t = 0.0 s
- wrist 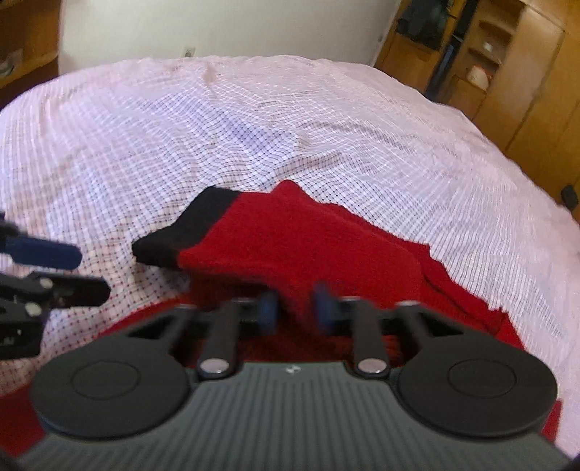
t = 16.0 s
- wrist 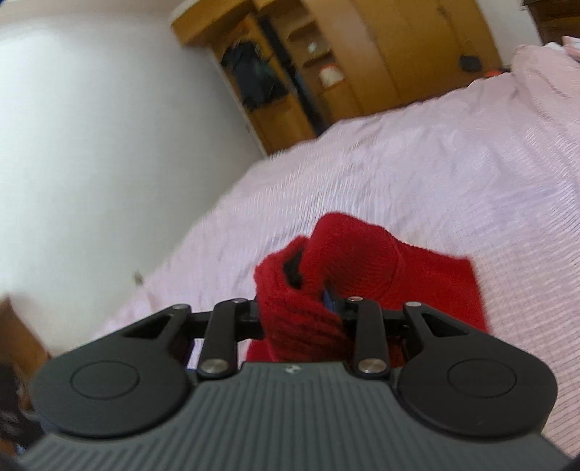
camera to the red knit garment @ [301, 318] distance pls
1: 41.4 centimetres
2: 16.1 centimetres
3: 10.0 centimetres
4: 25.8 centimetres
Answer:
3
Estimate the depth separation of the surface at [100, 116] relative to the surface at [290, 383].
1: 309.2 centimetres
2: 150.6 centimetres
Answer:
2
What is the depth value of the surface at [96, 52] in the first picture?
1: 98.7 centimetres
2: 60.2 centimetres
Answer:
1
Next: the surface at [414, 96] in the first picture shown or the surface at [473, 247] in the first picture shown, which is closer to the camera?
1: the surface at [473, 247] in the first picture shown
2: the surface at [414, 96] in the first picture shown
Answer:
1
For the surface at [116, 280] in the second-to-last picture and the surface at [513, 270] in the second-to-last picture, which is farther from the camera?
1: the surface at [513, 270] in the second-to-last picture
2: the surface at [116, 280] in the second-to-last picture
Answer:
1
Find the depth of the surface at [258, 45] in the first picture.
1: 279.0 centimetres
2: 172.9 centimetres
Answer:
2
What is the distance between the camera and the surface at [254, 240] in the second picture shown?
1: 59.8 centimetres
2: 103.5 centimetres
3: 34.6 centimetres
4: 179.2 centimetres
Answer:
1
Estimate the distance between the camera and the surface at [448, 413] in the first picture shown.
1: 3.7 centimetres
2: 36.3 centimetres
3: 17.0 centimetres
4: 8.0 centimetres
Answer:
1
